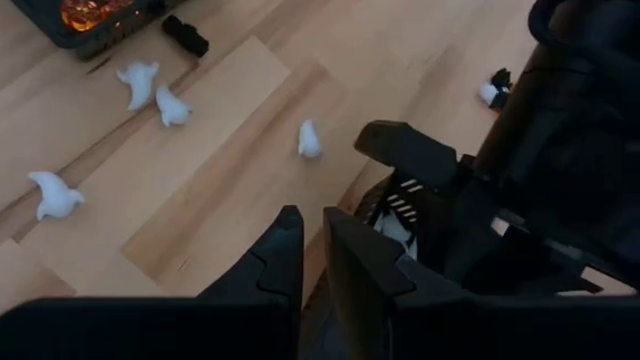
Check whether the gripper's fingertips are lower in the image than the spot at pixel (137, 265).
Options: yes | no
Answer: no
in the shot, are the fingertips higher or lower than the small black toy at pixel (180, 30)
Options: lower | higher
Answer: lower
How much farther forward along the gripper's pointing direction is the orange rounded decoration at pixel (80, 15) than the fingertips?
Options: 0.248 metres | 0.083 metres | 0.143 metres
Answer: 0.143 metres
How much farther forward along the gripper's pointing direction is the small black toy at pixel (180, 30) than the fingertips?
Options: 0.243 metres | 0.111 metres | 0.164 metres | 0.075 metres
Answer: 0.164 metres
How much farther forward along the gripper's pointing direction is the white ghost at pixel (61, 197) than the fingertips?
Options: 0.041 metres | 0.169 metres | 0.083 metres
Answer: 0.083 metres
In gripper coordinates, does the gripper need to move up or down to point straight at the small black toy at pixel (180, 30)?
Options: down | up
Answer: up
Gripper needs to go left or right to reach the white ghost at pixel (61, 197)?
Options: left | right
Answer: left
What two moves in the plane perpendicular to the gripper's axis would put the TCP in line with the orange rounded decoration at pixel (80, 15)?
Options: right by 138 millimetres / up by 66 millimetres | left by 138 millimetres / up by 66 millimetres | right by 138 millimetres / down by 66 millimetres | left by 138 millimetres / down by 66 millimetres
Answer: left by 138 millimetres / up by 66 millimetres
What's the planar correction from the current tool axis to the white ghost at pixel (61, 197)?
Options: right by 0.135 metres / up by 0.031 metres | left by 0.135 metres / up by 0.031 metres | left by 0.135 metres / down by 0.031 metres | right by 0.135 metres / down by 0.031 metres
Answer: left by 0.135 metres / down by 0.031 metres
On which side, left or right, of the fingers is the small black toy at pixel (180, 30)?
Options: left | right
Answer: left
